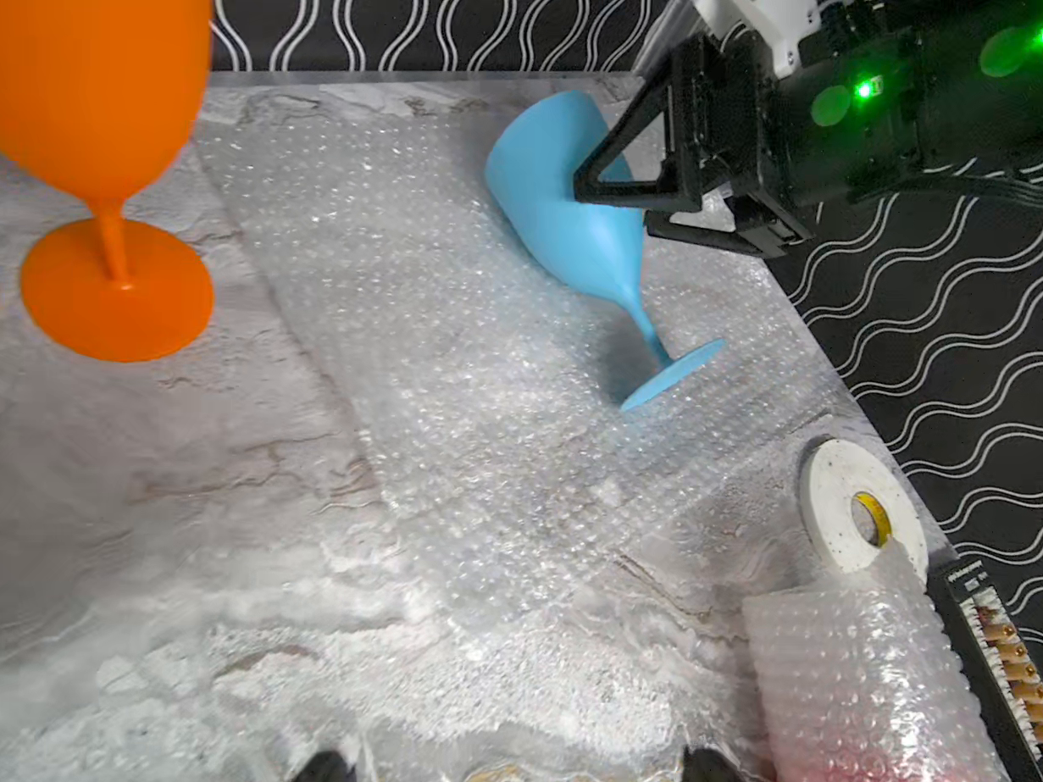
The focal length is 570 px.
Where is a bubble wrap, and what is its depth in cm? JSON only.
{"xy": [485, 371], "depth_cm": 34.0}
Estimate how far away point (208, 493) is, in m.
0.250
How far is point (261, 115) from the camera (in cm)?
34.0
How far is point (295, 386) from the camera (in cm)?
28.5
